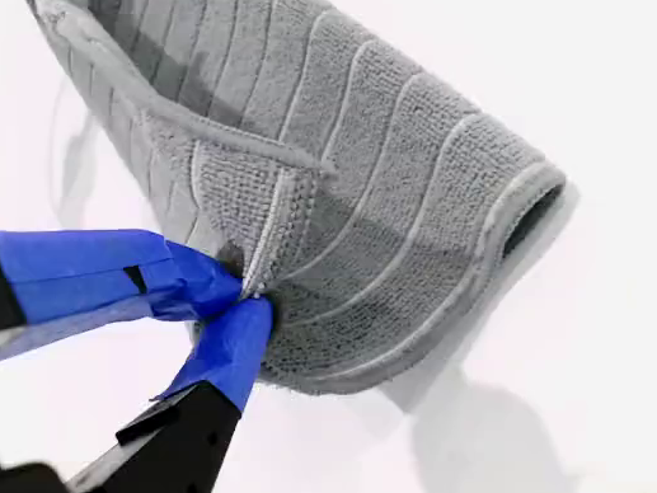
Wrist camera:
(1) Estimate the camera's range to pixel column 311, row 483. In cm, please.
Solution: 26.0 centimetres
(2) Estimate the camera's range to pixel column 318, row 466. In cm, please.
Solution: 25.8 centimetres
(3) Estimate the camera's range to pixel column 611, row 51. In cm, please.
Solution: 17.2 centimetres
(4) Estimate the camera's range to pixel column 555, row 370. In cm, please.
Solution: 18.3 centimetres
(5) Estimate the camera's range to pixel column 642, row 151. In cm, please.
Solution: 16.6 centimetres
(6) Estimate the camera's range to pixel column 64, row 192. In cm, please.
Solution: 45.1 centimetres
